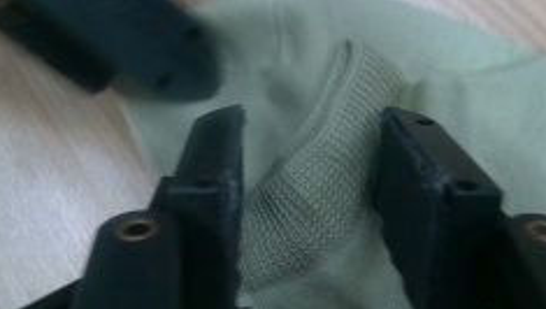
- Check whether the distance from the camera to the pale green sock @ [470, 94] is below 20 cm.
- yes
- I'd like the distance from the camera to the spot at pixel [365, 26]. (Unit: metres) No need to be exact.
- approx. 0.11 m
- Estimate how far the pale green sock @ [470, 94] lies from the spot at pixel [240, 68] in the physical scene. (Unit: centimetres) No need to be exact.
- approx. 5 cm
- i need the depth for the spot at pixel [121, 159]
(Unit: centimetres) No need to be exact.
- approx. 12 cm
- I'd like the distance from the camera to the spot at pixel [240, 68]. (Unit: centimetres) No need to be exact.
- approx. 11 cm
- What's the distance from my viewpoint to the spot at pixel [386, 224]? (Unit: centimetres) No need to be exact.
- approx. 9 cm
